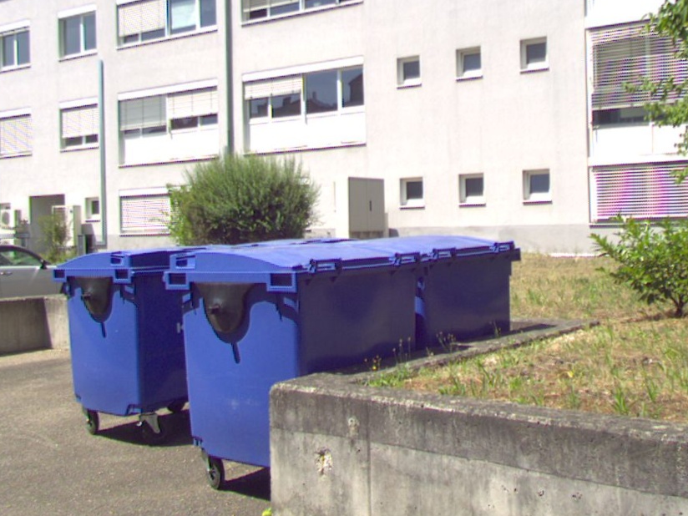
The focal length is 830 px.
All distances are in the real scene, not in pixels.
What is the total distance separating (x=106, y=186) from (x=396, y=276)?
24.4 meters

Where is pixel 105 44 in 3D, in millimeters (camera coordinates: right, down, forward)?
(-7853, -6867, 27395)

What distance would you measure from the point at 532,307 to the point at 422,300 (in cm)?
224

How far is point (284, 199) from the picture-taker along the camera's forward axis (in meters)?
18.4

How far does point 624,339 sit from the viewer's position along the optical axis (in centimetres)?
485

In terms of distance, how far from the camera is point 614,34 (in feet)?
60.6

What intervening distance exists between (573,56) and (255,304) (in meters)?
16.5

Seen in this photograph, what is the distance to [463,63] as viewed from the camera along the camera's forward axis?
20.7 metres

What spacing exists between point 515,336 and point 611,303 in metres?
2.56

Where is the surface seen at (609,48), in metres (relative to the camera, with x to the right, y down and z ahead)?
(6.04, -4.62, 18.50)

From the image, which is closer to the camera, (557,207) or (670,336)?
(670,336)

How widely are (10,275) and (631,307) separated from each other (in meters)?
12.6

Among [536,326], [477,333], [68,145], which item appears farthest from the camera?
[68,145]

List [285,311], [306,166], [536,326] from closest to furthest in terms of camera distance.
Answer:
[285,311]
[536,326]
[306,166]

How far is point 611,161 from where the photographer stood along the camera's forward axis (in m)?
18.5

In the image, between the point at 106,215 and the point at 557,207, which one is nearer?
the point at 557,207

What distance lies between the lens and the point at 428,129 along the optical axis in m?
21.1

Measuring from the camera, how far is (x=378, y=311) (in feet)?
15.0

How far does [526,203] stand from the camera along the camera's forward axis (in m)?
19.7

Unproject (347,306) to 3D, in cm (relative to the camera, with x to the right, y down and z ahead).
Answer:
(2, 24, 434)

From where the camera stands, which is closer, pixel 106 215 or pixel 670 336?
pixel 670 336

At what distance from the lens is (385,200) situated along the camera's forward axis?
51.8ft

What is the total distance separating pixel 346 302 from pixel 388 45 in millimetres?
18237
